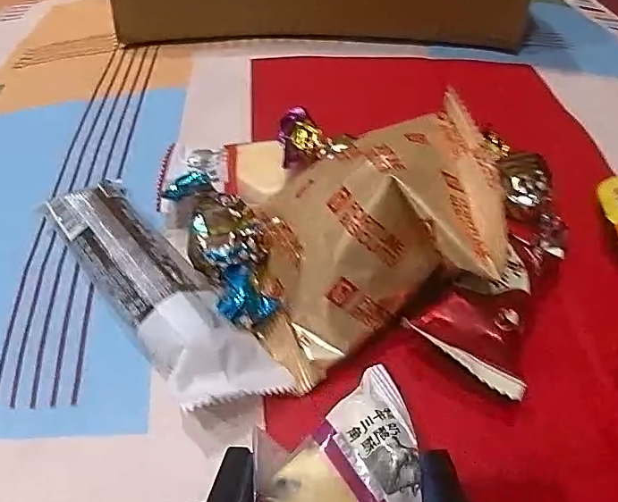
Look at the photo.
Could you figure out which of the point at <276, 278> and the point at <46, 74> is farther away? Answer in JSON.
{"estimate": "point at <46, 74>"}
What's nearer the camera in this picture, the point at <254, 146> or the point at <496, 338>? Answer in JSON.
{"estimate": "point at <496, 338>"}
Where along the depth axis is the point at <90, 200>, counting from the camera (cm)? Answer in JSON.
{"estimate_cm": 16.9}
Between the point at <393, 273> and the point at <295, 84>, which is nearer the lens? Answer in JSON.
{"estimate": "point at <393, 273>"}
